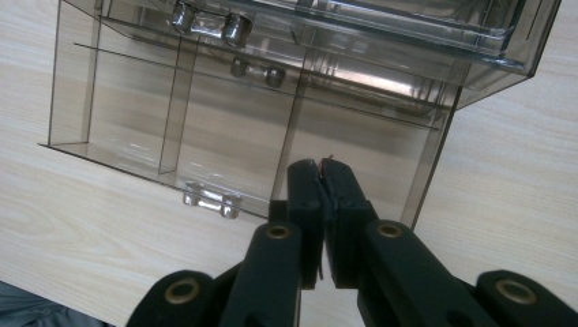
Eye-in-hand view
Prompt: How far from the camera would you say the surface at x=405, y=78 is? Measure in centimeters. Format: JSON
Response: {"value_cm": 19}

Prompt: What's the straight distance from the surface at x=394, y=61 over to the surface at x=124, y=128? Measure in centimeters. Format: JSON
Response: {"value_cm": 20}

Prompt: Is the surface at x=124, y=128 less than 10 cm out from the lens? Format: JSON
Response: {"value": false}

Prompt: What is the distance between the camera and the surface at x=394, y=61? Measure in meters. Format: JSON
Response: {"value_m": 0.12}

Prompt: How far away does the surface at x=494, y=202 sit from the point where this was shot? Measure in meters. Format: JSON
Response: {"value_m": 0.19}

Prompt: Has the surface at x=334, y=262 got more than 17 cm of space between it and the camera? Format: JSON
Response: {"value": false}

